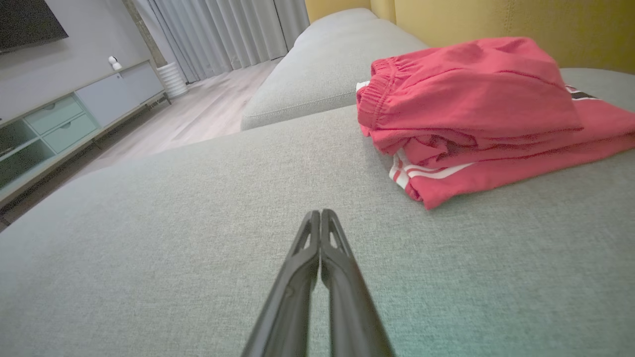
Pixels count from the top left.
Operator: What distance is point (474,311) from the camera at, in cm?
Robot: 13
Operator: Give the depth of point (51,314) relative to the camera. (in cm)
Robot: 20
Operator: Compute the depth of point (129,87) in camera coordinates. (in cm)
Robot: 233
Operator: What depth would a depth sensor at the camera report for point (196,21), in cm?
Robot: 324
